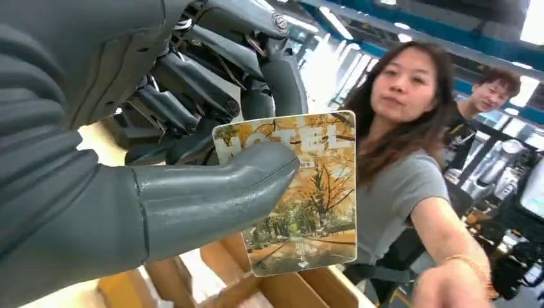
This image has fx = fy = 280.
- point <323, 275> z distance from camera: 13 in
